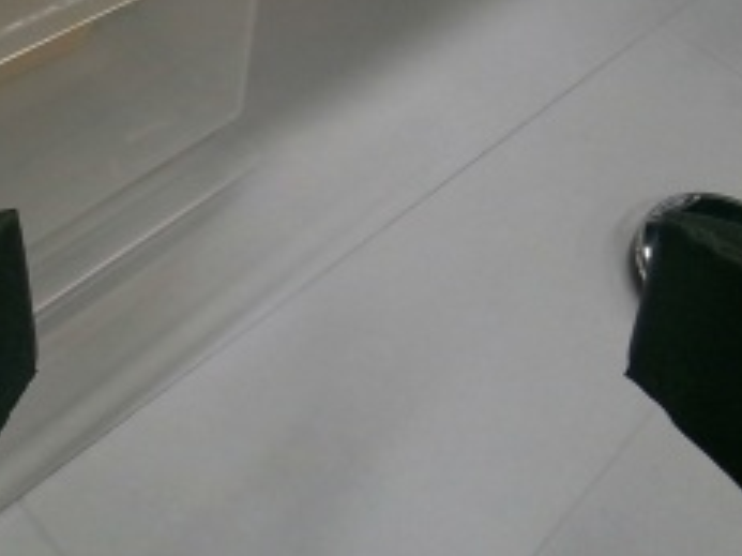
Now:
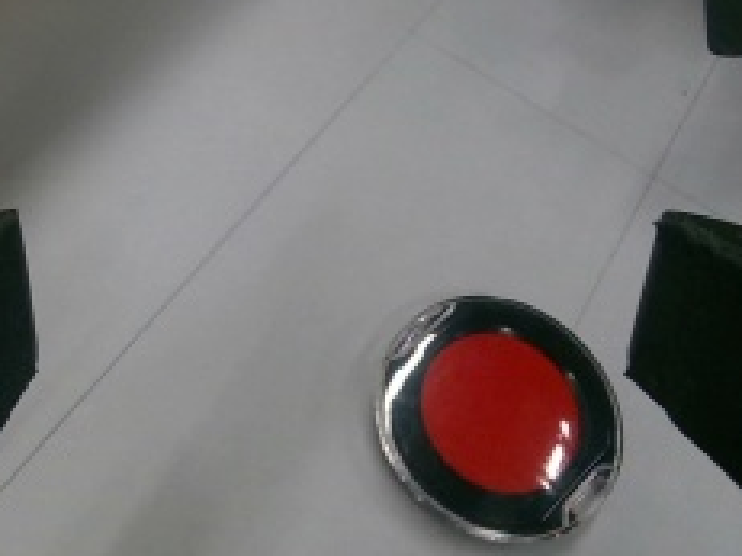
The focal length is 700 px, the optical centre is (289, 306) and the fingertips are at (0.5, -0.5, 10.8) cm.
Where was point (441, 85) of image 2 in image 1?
[684, 62]
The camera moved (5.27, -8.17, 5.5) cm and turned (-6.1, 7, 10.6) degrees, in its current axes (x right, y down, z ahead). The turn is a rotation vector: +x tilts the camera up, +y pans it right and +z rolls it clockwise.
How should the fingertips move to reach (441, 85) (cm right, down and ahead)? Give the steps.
Match in image 1: (684, 62)
Lens distortion: small
Corrected for the turn = (684, 62) rotated by (6.1, -7, -10.6) degrees = (537, -70)
Parallax in y = -70 - 85 = -155 px
Pixels from centre = -70 - 306 = -376 px
Depth = (focal length * move down - pixels from centre * move ahead) / parallax = (700 * (-8.17) - (-376) * 5.5) / (-155) = (-5719 - (-2068)) / (-155) = -3651 / (-155) = 23.6 cm
Right of the camera = (x - centre x) * depth / focal length = (441 - 289) * 23.6 / 700 = 5.1 cm
Down from the camera = (y - centre y) * depth / focal length = (85 - 306) * 23.6 / 700 = -7.5 cm
Offset = (right, down, depth) - fingertips = (5.1, -7.5, 23.6) - (0.5, -0.5, 10.8) = (4.6, -7.0, 12.8) cm
Between the fingers? no
